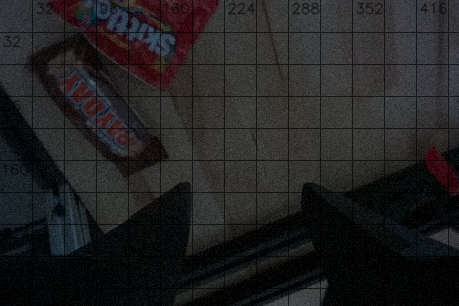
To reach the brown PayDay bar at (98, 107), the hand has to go left.
